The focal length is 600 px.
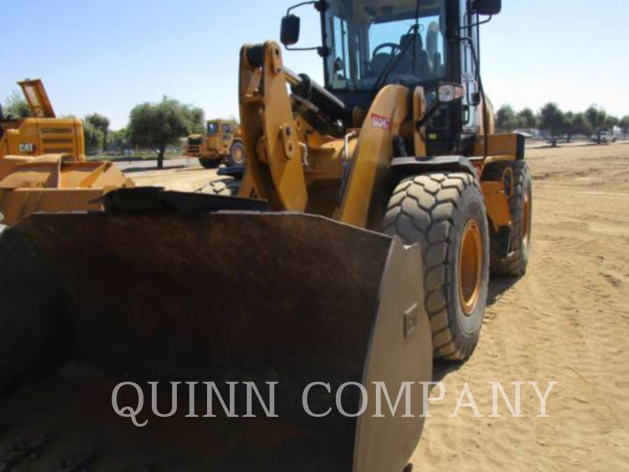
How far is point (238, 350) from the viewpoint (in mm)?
3301

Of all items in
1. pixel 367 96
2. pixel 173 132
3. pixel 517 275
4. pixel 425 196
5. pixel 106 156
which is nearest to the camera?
pixel 425 196

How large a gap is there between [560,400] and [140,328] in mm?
2577

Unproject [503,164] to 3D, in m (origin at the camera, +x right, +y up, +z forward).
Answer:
(2.10, 0.80, 6.65)

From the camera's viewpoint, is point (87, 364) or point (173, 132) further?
point (173, 132)

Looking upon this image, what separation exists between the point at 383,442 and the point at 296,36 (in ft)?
13.8

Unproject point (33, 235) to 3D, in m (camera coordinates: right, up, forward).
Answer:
(-1.50, 0.00, 3.20)

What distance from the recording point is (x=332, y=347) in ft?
10.2

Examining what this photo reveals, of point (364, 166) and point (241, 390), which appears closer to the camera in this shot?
point (241, 390)

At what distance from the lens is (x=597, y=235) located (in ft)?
29.4

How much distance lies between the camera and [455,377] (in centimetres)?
398

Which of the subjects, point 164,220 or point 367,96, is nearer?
point 164,220

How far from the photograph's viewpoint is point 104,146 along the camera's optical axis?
54659 mm

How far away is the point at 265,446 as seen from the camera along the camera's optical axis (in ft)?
8.99

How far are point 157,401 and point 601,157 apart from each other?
29560mm

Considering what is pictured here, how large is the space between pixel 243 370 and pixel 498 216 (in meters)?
3.79

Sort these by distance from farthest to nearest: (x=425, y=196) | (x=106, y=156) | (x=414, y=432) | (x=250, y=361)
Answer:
(x=106, y=156) → (x=425, y=196) → (x=250, y=361) → (x=414, y=432)

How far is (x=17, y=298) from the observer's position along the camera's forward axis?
10.7ft

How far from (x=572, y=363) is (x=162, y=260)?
2.92 meters

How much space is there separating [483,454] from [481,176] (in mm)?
3921

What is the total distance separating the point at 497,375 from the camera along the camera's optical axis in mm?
4006

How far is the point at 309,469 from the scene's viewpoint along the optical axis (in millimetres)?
2562

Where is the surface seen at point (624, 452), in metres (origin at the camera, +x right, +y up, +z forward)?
(1.60, -1.12, 3.06)
